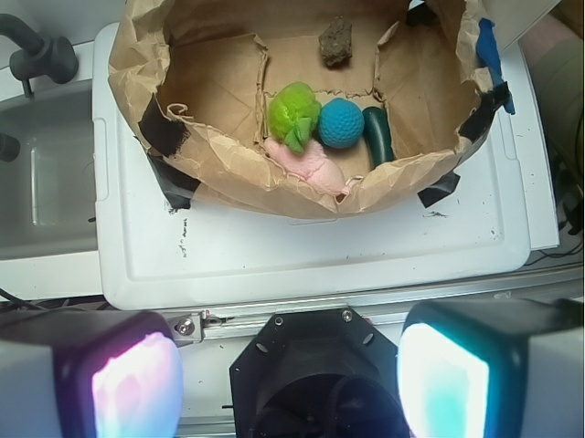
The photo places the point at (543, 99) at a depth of 28.9 cm.
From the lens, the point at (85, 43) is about 32.1 cm away.
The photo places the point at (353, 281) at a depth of 27.7 cm.
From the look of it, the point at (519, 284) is 27.5 cm from the camera.
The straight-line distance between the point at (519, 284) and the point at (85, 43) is 52.6 cm.
